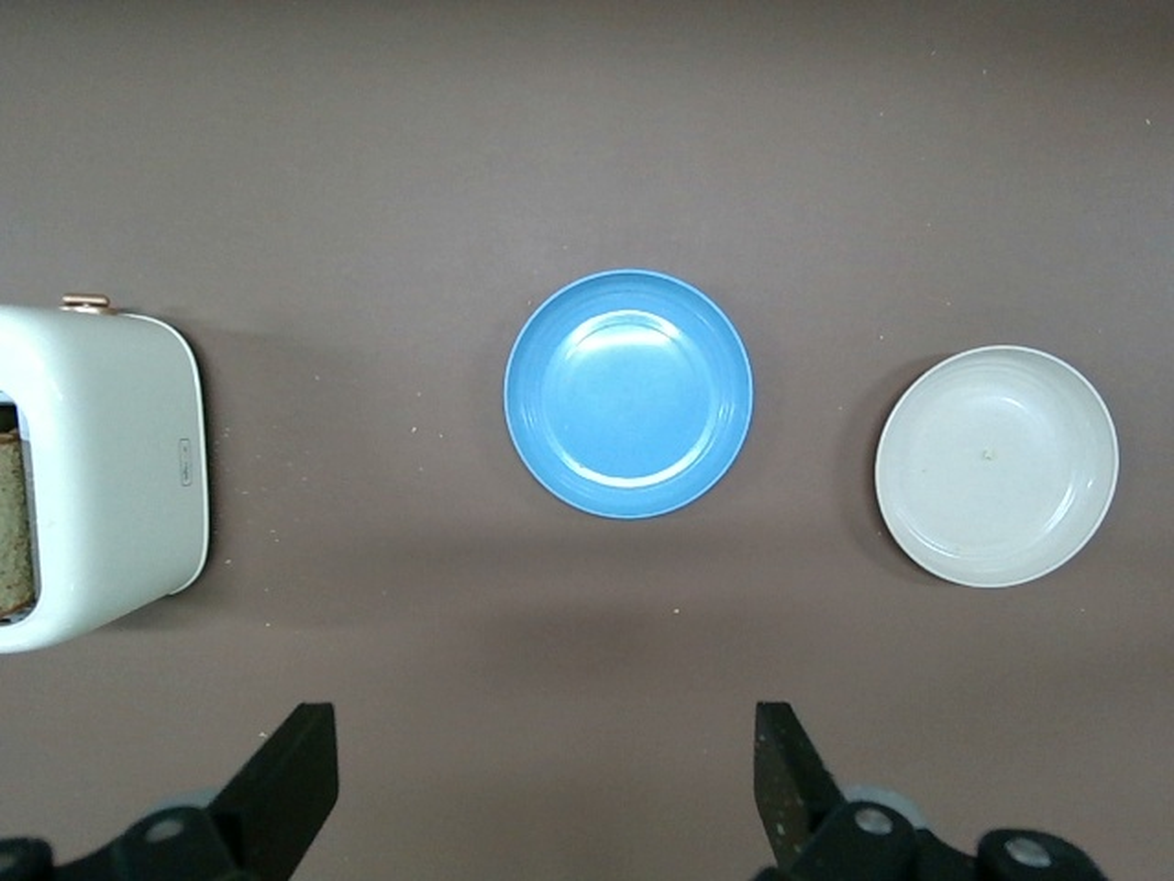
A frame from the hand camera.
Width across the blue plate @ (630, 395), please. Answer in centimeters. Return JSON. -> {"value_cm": 19.9}
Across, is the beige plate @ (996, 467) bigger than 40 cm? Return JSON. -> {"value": false}
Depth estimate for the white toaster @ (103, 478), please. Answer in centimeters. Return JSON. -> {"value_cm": 46.5}
